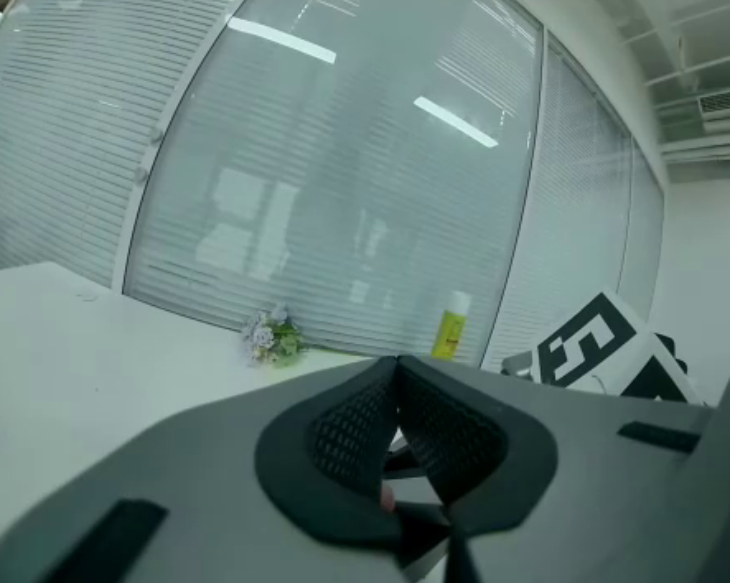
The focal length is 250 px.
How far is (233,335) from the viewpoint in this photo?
54.4 centimetres

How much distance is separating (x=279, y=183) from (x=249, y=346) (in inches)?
14.21

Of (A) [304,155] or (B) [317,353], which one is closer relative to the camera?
(A) [304,155]

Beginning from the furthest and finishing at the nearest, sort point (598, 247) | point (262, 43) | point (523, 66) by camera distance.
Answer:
point (598, 247)
point (523, 66)
point (262, 43)

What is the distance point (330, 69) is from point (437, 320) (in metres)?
0.761

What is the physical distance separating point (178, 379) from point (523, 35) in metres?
1.543

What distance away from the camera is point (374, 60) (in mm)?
493

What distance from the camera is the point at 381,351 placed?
2.300ft

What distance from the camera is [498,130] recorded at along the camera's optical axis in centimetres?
64.1

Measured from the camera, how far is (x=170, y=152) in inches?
17.15

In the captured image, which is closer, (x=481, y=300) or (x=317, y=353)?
(x=317, y=353)

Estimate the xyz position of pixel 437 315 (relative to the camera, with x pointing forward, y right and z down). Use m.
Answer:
(0.726, 0.213, 0.075)

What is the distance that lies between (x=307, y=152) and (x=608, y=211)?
1531 mm

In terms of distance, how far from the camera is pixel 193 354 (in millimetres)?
413

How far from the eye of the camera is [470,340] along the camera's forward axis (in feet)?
2.576

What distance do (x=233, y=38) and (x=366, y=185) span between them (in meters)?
0.529

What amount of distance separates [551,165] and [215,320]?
4.076 ft

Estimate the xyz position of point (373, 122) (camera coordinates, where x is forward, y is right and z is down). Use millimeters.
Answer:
(542, 15, -430)

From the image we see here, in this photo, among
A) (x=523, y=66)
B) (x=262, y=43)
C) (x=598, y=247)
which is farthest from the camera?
(x=598, y=247)

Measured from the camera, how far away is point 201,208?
1.614 ft

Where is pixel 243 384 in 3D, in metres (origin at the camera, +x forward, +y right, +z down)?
(0.396, -0.200, 0.158)

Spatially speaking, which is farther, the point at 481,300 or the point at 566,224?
the point at 566,224

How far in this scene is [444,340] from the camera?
60.8cm
